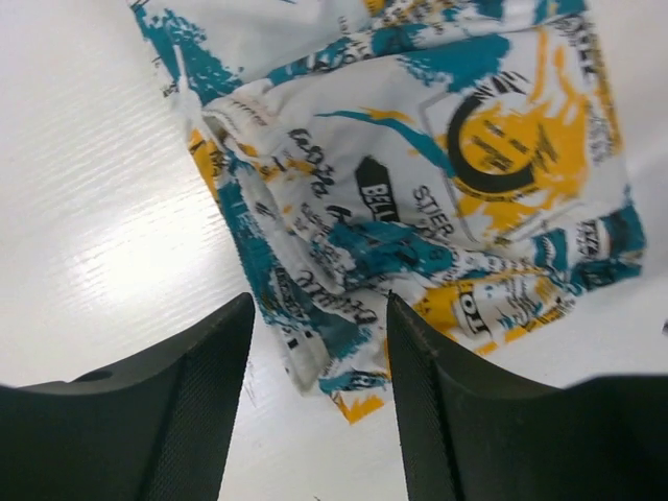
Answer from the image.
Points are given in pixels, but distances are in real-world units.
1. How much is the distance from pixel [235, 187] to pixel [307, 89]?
About 6.5 centimetres
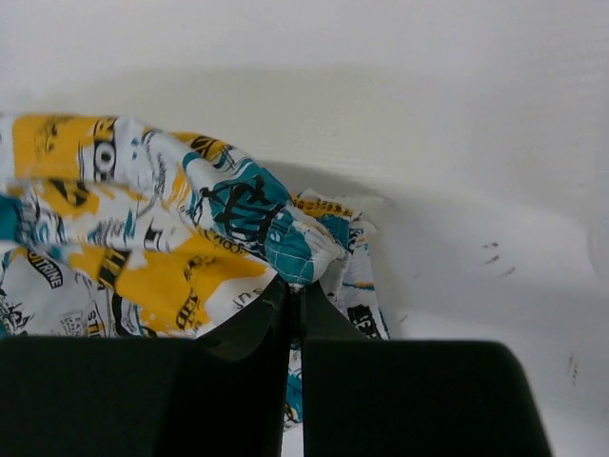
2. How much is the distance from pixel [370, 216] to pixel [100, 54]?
About 37.5 centimetres
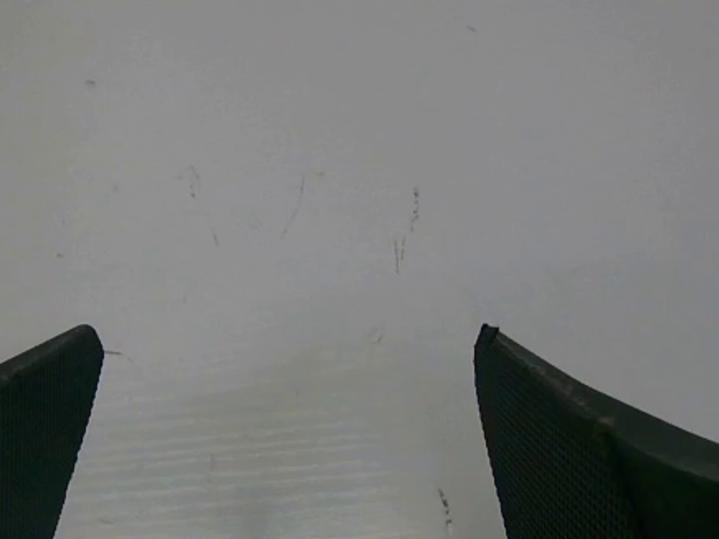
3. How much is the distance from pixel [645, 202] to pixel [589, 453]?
About 22.4 centimetres
